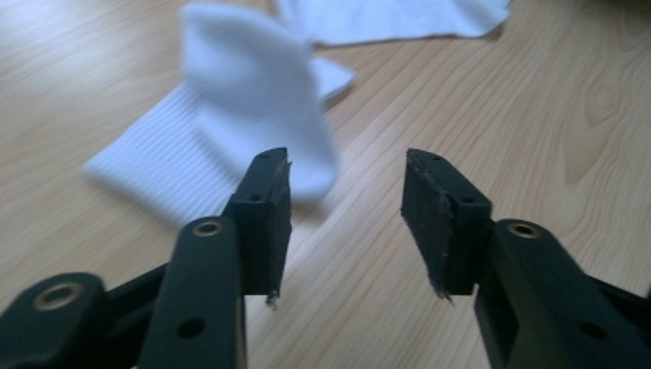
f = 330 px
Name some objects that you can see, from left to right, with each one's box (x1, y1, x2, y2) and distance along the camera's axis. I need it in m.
white cloth: [83, 5, 353, 226], 0.163 m
white cloth: [276, 0, 510, 45], 0.235 m

